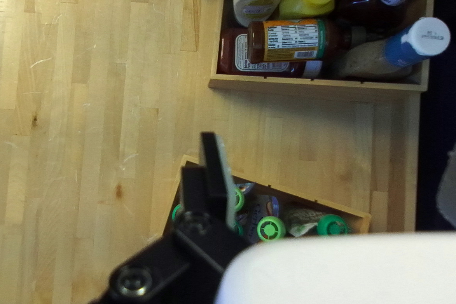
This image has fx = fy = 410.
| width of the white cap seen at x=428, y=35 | 4.3 cm. |
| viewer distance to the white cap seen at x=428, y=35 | 42.7 cm. |
